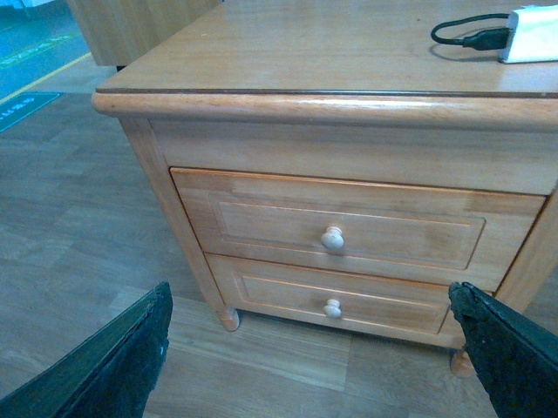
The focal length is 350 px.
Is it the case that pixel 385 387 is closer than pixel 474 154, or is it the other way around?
pixel 474 154

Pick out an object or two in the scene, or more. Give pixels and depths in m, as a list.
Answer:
- shut drawer (349,228): 0.385 m

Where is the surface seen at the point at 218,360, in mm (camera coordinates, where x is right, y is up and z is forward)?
(-116, -277, 652)

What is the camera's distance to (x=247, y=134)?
332mm

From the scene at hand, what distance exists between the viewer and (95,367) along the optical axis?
6.6 cm

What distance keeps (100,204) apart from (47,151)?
545 mm

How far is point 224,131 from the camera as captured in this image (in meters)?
0.337

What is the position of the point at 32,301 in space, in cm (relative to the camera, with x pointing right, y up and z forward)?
(-58.6, -21.0, 81.6)

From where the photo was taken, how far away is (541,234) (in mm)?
328

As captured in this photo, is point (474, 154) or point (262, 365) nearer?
point (474, 154)

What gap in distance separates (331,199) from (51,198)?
3.655 feet

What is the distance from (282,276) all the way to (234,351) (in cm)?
26.3

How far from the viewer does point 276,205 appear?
0.389 m

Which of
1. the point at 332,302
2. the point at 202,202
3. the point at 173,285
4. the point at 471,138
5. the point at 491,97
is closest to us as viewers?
the point at 491,97

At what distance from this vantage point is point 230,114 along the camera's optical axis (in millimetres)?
307

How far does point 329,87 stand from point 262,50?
128 millimetres

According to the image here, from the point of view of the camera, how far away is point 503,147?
27.6 centimetres

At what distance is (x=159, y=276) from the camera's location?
823 mm
